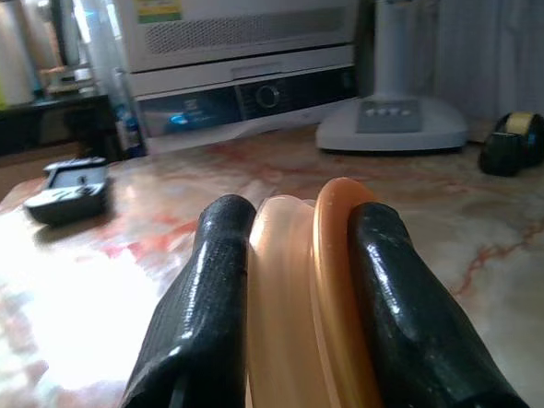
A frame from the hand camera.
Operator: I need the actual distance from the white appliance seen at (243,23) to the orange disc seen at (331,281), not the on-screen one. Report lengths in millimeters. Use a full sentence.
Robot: A string stretched from the white appliance seen at (243,23) to the orange disc seen at (331,281) would measure 789mm.
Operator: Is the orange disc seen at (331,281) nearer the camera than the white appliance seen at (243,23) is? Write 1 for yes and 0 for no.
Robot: 1
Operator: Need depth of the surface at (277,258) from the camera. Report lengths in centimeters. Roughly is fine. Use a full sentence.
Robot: The distance from the camera to the surface at (277,258) is 9cm.
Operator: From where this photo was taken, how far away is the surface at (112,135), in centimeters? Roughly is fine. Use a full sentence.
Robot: The distance from the camera to the surface at (112,135) is 88cm.
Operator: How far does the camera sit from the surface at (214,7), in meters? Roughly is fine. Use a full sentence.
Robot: The depth of the surface at (214,7) is 0.72m.
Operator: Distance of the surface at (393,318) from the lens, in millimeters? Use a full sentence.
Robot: In camera coordinates, the surface at (393,318) has a depth of 61mm.
